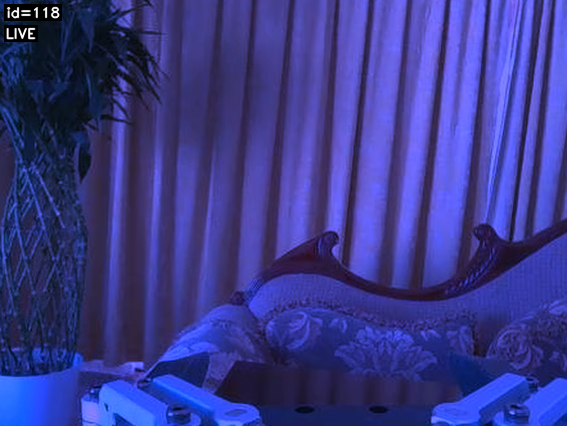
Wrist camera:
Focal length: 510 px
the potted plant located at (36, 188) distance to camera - 1.79 m
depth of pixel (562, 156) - 2.29 m
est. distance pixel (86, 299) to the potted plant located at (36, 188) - 0.88 m
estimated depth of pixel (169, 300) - 2.48 m
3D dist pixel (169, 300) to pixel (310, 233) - 0.77 m
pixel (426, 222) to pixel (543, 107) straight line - 0.74 m
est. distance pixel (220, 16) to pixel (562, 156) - 1.70 m
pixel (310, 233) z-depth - 2.40 m
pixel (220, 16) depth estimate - 2.40 m
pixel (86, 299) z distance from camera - 2.50 m
